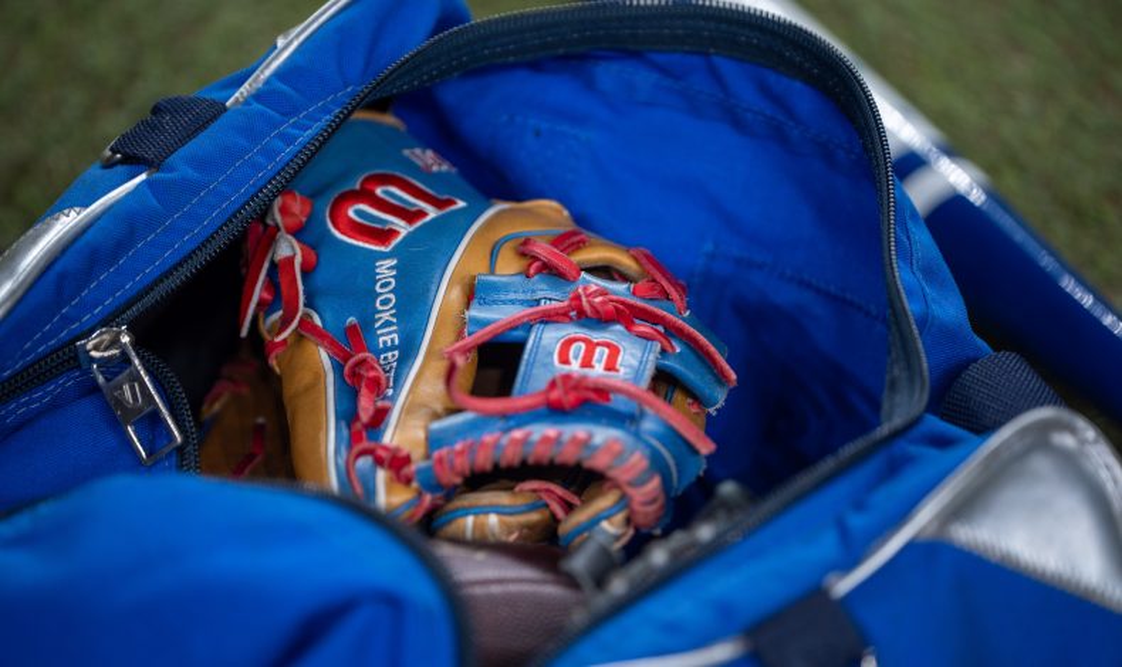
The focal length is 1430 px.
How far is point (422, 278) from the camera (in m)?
0.666
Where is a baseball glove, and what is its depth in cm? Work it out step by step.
Location: (476, 351)
Opposite edges: (254, 227), (693, 478)
Size in the image = √((693 − 254)² + (478 − 227)²) = 506 px
Physical size ≈ 23.0 cm
Depth = focal length × physical size / size in the image = 1430 × 23.0 / 506 = 65.0 cm
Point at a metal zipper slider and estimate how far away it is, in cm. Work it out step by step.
Location: (128, 388)
Opposite edges: (95, 332), (165, 454)
Size in the image = √((165 − 95)² + (454 − 332)²) = 141 px
Physical size ≈ 6.3 cm
Depth = focal length × physical size / size in the image = 1430 × 6.3 / 141 = 63.9 cm
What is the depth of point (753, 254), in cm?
74.8
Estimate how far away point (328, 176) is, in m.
0.719
